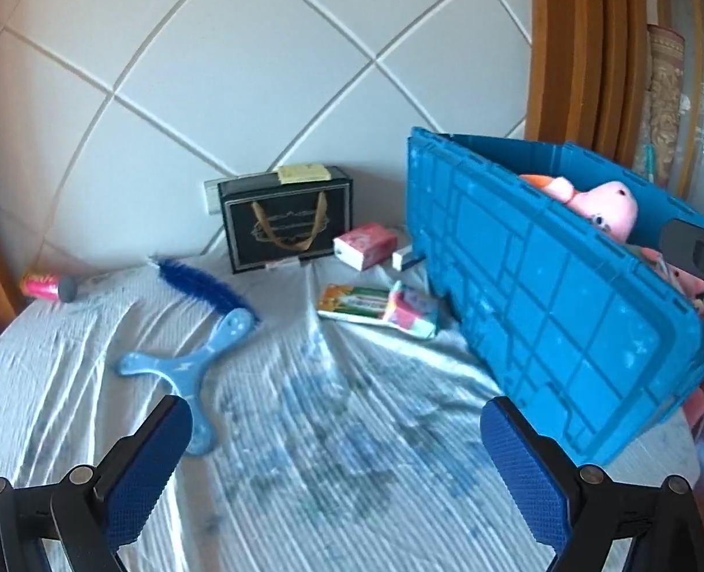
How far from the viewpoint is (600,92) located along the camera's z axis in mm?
725

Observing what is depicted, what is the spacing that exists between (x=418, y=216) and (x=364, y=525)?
498mm

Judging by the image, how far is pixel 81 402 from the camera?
42.5 centimetres

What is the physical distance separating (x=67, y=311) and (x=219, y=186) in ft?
1.54

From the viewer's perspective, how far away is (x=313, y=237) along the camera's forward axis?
29.58 inches

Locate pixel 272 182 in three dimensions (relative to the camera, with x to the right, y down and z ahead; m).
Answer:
(-0.162, -0.214, 0.691)

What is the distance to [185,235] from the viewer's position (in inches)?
31.27

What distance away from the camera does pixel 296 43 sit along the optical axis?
62.3cm

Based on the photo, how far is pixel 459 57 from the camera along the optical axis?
0.72 m

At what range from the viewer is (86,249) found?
2.355 feet

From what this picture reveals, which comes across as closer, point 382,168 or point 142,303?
point 142,303

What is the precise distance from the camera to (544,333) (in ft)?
1.05

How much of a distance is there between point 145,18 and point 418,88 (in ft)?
2.13

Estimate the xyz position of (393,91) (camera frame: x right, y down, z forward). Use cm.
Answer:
(10.1, -45.7, 74.0)

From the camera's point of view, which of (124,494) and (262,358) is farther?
(262,358)

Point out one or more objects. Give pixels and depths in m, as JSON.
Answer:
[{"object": "black gift bag", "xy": [287, 224], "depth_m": 0.718}, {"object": "pink box", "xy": [364, 245], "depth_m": 0.732}, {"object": "green-orange packet", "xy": [356, 299], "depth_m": 0.636}, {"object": "blue feather", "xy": [200, 285], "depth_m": 0.658}, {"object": "pink-and-teal packet", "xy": [411, 311], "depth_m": 0.547}, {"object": "light blue boomerang", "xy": [194, 363], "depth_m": 0.505}]

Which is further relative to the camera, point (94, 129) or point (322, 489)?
point (94, 129)

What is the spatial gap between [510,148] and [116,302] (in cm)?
90.4
